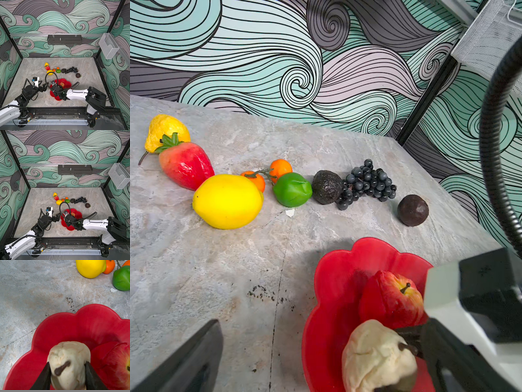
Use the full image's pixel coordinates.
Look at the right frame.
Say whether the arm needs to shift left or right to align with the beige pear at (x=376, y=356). Confirmed: right.
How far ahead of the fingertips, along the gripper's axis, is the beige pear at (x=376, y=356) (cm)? Something like 4.7 cm.
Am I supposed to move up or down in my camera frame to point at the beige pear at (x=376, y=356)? Down, as the camera sees it.
